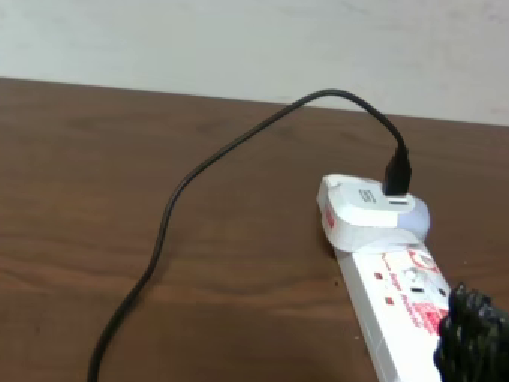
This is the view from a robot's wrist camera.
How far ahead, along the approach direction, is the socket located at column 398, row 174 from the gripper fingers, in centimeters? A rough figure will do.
24
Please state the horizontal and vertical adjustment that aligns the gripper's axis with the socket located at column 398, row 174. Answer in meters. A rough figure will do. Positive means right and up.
[0.14, -0.07]
